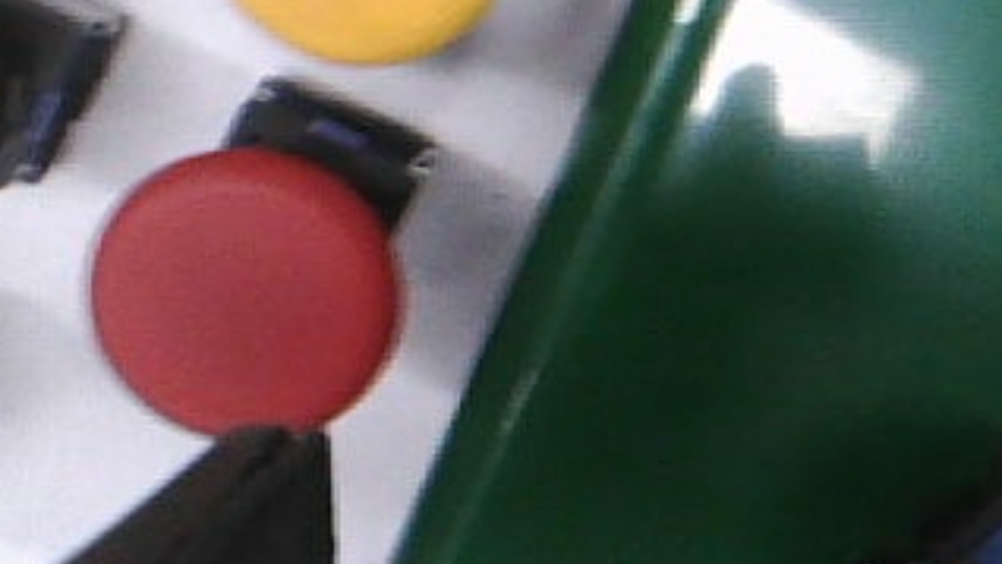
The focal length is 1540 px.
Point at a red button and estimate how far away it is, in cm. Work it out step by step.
Pixel: (244, 266)
Edge pixels: (92, 299), (397, 280)
Size in the image = sqrt((397 - 92)^2 + (299 - 280)^2) = 306 px
Real size ≈ 3.7 cm
Depth = focal length * real size / size in the image = 1540 * 3.7 / 306 = 18.6 cm
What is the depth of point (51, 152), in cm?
24.3
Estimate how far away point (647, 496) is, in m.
0.210
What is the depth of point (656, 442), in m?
0.209
